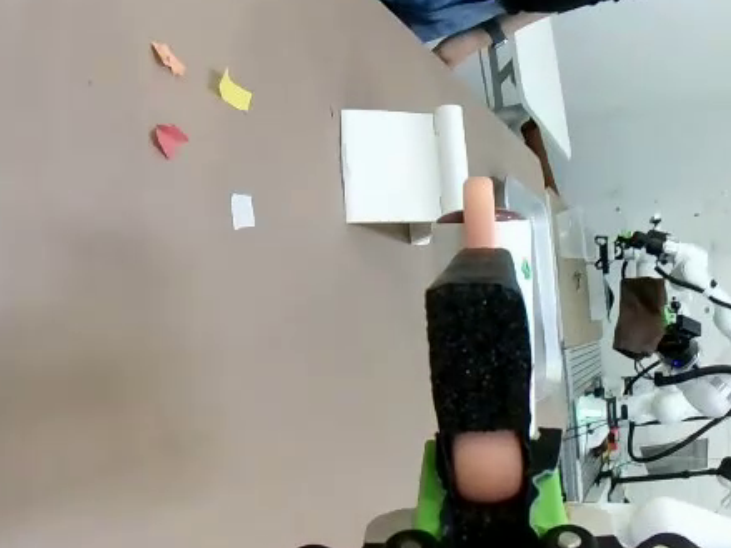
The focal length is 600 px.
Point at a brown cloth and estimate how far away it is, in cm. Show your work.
Pixel: (643, 295)
Endpoints: (637, 359), (641, 279)
Apparent span = sqrt((641 - 637)^2 + (359 - 279)^2) = 80 px
Actual span ≈ 14.6 cm
Depth = focal length * actual span / apparent span = 600 * 14.6 / 80 = 109.5 cm
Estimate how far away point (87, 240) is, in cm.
26.3
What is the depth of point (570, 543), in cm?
10.1
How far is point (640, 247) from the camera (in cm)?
223.0
